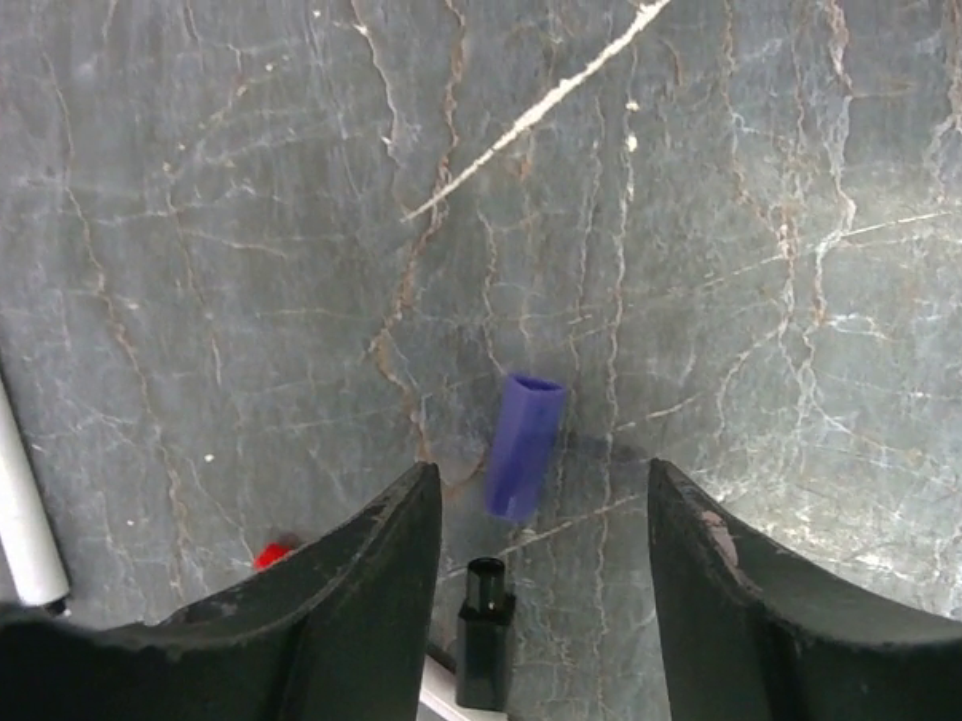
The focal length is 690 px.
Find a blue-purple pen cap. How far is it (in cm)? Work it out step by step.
Pixel: (533, 397)
Edges: (509, 519), (537, 378)
Span in pixels = √((537 − 509)² + (519 − 378)²) = 144 px
Actual span ≈ 3.2 cm
Distance from the camera = focal length × actual span ÷ span in pixels = 690 × 3.2 ÷ 144 = 15.3 cm
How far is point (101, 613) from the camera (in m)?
0.178
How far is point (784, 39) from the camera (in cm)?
13.3
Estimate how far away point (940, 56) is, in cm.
13.1
